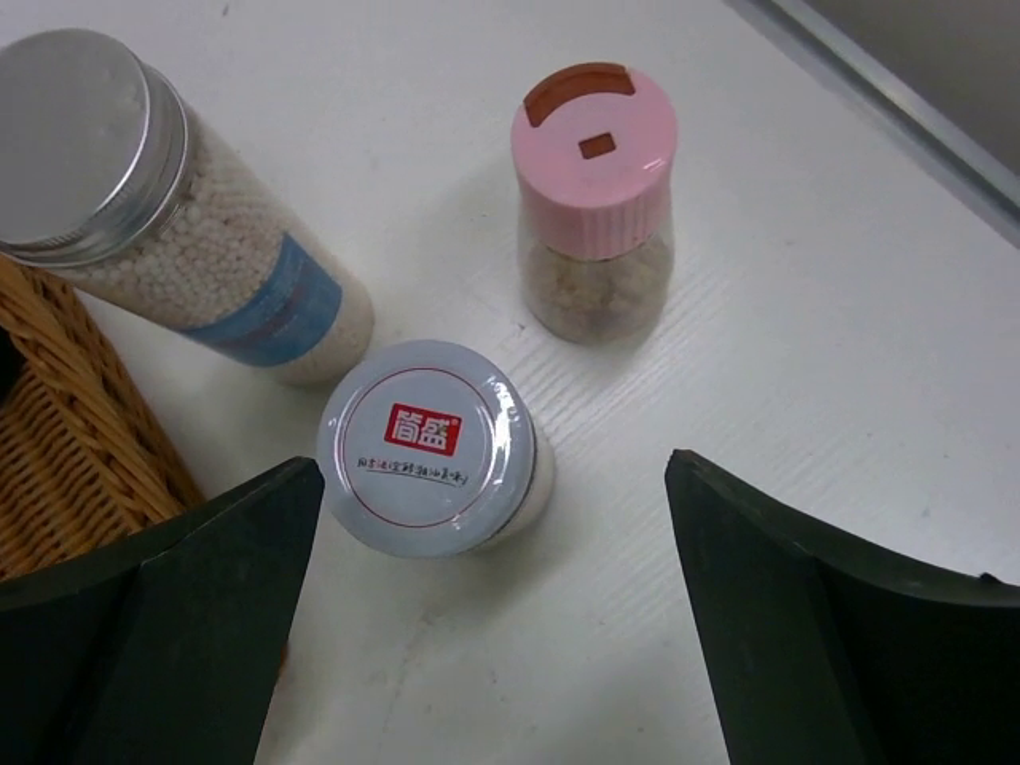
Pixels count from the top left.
[INFO] the pink-lidded shaker_width: 4.5 centimeters
[INFO] more distant of the pink-lidded shaker / the wicker tray: the wicker tray
